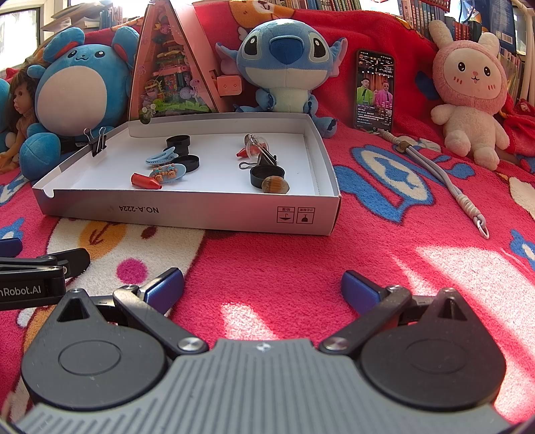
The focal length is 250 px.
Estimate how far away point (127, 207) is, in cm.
17.5
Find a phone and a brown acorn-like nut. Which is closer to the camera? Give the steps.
Phone: at (374, 94), depth ≈ 38.4 cm
Brown acorn-like nut: at (274, 184), depth ≈ 21.0 cm
Compare the depths: 21.0 < 38.4
Closer: brown acorn-like nut
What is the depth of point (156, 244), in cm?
17.0
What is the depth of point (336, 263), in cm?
16.1
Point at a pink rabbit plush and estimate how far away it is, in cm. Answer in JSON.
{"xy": [467, 128], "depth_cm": 31.5}
